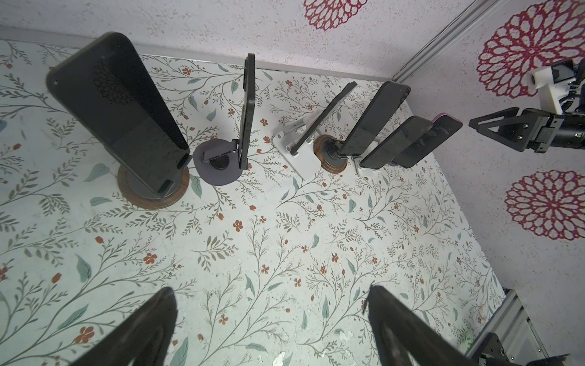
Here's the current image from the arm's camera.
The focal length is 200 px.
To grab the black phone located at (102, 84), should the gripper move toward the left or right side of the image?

left

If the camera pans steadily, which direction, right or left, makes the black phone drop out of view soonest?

right

